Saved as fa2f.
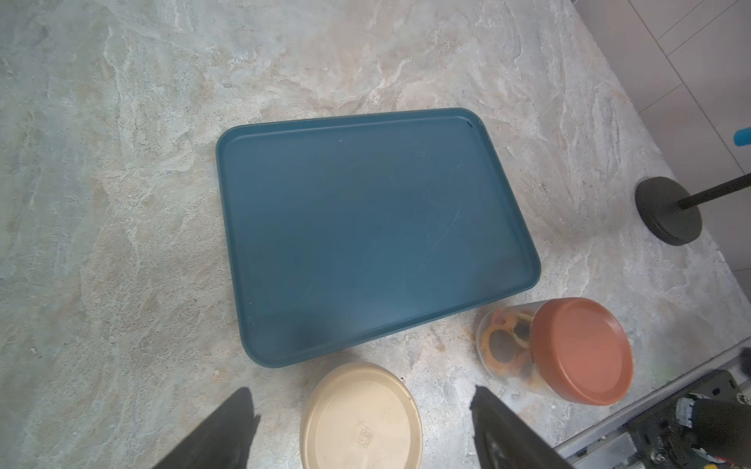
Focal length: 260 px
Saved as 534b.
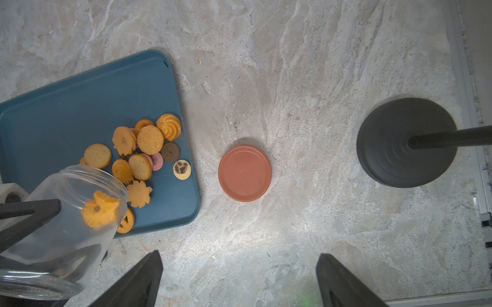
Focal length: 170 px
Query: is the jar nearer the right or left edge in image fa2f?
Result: right
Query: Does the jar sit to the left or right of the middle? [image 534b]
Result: left
